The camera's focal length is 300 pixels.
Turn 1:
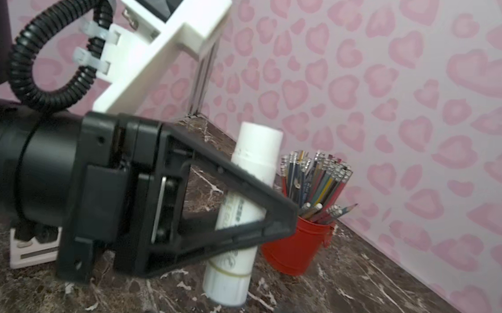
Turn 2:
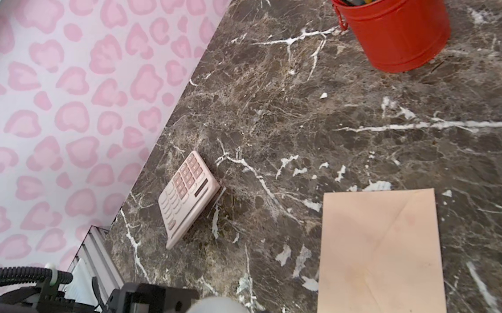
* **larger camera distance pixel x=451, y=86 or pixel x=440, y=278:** pixel x=451, y=86
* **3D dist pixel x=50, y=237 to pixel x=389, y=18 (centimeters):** 75.6
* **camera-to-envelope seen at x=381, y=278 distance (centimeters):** 31.7
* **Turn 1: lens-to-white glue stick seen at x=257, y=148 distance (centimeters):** 16.0
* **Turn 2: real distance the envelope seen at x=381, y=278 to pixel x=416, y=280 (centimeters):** 3.0
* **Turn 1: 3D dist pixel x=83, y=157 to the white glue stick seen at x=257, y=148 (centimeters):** 8.5
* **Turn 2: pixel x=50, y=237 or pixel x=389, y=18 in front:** pixel x=389, y=18
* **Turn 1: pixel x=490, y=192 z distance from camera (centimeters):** 59.3
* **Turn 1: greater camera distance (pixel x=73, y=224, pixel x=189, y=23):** pixel x=189, y=23
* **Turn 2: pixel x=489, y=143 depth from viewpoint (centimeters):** 30.9
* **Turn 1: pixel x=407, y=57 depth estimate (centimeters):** 61.5
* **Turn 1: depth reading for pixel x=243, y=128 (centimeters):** 16.8
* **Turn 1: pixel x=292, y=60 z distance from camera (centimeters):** 74.8
